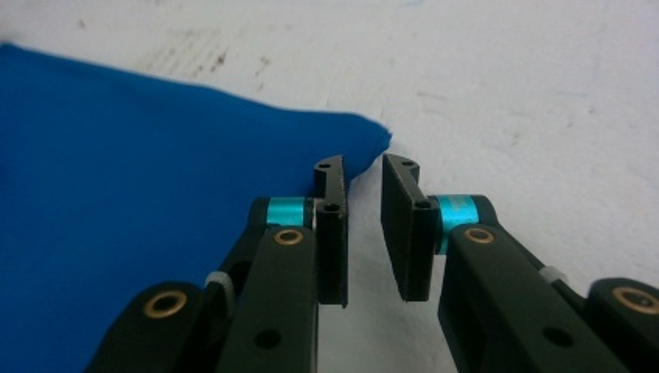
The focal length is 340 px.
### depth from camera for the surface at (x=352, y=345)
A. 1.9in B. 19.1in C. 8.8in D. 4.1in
D

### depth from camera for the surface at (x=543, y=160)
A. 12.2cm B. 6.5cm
A

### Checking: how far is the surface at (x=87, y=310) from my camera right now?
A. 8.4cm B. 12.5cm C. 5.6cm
B

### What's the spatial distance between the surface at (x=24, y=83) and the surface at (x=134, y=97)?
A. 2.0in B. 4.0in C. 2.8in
B

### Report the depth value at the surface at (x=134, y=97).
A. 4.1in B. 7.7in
B

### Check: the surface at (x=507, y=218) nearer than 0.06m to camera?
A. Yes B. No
B

